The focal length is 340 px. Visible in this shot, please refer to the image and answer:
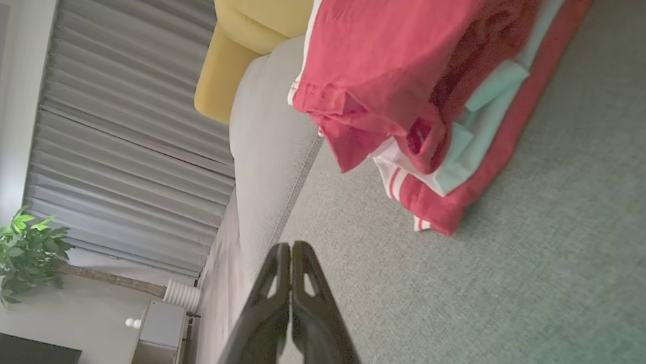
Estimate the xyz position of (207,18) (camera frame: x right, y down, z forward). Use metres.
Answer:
(-1.076, -1.512, 3.283)

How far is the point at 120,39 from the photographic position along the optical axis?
3.142 metres

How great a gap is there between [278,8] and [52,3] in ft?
10.054

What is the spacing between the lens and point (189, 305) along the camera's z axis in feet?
10.354

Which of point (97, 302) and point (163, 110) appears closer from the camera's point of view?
point (97, 302)

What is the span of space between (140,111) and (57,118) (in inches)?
31.68

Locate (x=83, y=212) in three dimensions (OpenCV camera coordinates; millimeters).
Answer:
(-2601, 312, 3454)

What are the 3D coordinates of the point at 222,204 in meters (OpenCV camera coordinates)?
(-1.142, 0.253, 3.807)

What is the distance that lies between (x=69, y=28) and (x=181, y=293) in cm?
265.0

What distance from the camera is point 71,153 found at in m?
3.276

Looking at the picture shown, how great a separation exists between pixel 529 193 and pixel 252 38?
1910 mm

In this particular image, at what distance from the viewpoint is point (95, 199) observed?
3.457m

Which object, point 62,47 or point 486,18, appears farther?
point 62,47

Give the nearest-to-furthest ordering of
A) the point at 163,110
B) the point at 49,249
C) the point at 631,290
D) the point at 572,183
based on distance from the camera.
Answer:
the point at 631,290, the point at 572,183, the point at 49,249, the point at 163,110

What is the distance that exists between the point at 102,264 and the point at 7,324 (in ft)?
3.980

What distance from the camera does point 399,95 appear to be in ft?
0.440

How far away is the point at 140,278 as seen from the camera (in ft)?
11.047

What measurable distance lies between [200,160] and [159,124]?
536mm

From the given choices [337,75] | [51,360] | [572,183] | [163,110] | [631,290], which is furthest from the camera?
[163,110]

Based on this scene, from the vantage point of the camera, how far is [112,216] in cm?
354.5

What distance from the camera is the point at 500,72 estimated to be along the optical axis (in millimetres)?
159

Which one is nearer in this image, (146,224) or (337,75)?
(337,75)

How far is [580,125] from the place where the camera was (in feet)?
0.469
